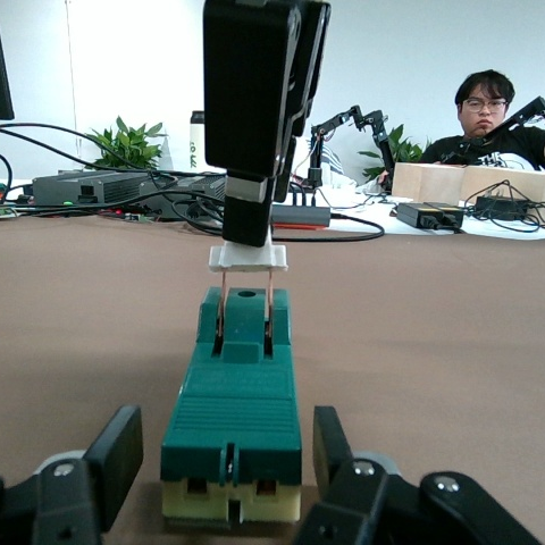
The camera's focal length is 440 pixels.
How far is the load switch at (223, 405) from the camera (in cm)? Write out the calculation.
Physical size: about 4.2 cm
Endpoints: (175, 405), (298, 405)
Size in the image = 298 - 175 = 123 px
Depth = focal length * physical size / size in the image = 440 * 4.2 / 123 = 15.0 cm
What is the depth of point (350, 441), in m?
0.18
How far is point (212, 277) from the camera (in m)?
0.40
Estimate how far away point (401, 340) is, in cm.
28.3
